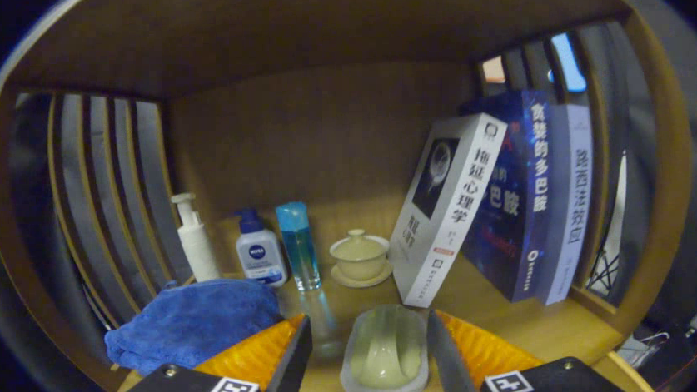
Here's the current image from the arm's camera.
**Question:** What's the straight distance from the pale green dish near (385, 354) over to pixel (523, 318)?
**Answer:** 0.173m.

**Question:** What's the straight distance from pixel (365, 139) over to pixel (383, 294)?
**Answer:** 0.263m.

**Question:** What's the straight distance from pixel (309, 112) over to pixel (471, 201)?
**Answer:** 0.282m.

